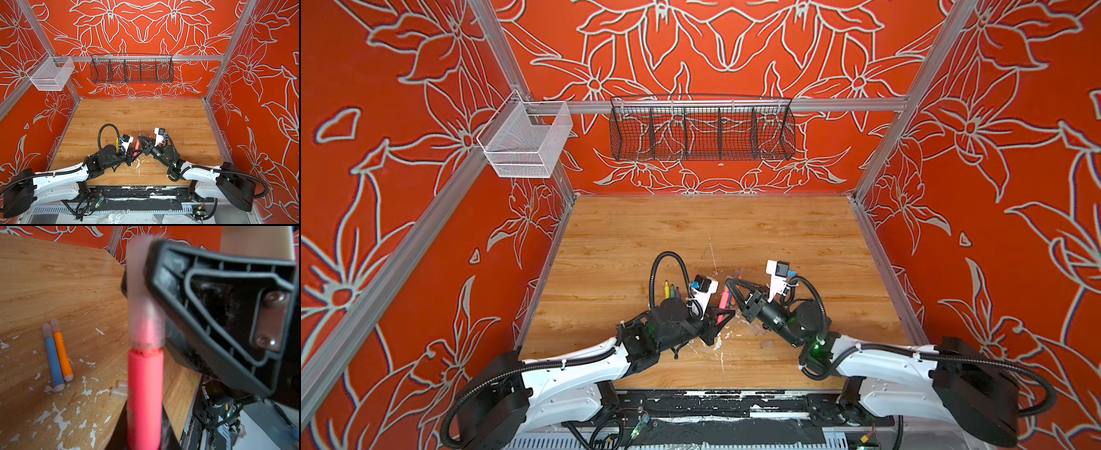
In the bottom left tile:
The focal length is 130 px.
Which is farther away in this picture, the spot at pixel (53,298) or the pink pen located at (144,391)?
The farther one is the spot at pixel (53,298).

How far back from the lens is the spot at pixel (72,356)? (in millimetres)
251 millimetres from the camera.

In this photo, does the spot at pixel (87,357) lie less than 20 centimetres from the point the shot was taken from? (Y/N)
N.

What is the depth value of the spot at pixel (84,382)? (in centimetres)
It's 23.6 centimetres away.

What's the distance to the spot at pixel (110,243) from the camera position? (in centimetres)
Somewhere near 68.5 centimetres.

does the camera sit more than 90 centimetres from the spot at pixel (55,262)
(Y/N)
N.

